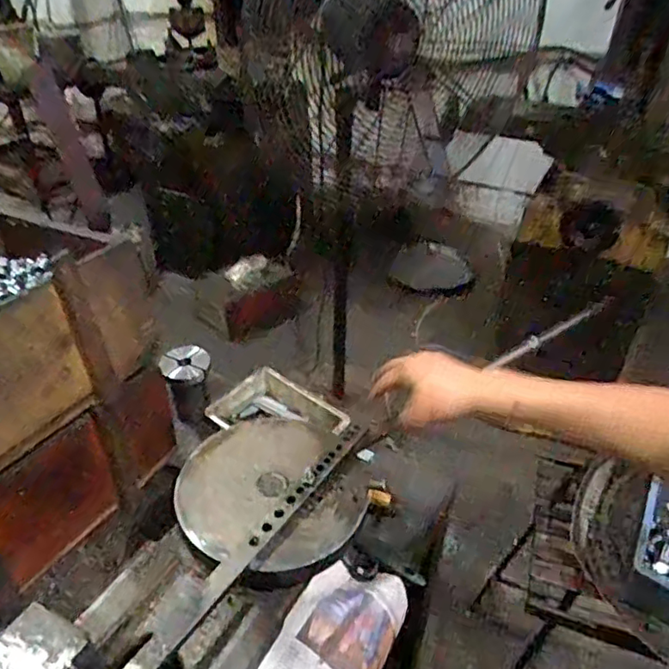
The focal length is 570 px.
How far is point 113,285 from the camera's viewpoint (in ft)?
1.977

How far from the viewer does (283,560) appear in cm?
50.4

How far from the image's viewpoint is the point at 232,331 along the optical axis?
2.424 meters

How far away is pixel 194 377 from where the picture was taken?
31.07 inches

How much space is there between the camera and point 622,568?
0.724 meters

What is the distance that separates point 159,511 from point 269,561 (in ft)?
0.955

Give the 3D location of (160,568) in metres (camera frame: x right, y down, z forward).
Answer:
(-0.161, 0.217, 0.526)

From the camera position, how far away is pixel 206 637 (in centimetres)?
49.3

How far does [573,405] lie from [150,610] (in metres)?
0.425

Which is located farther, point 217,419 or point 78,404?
point 217,419

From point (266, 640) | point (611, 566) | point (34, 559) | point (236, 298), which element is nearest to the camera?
point (266, 640)

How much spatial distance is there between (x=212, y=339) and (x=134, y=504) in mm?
1778

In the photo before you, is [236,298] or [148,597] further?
[236,298]

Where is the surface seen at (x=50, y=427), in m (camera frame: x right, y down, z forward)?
(-0.285, 0.094, 0.569)

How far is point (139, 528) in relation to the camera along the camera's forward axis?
0.714 meters

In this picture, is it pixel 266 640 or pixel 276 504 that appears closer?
pixel 266 640

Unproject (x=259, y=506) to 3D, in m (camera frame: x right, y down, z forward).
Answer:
(-0.073, 0.168, 0.554)

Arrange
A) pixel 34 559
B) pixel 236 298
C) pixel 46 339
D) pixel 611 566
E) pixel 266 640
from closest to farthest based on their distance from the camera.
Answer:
pixel 266 640 < pixel 46 339 < pixel 34 559 < pixel 611 566 < pixel 236 298

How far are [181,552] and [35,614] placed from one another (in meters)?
0.128

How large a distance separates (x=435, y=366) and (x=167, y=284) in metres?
2.114

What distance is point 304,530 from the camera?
530mm

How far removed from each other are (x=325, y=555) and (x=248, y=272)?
70.54 inches

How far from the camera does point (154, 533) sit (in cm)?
72.6
